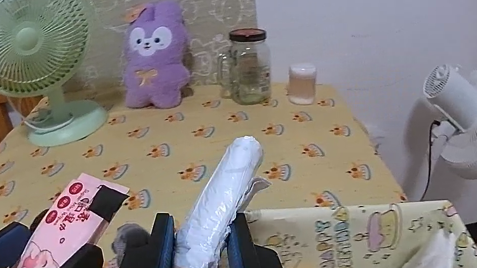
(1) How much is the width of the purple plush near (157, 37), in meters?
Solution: I'd estimate 0.118 m.
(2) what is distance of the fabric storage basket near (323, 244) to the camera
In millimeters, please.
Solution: Around 217 mm.
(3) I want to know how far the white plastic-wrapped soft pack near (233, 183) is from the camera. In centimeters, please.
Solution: Somewhere near 11.8 cm.
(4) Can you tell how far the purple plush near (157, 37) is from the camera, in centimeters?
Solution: 58.9 cm from the camera.
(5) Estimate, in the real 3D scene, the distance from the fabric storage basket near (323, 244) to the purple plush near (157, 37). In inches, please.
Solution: They're about 19.8 in apart.
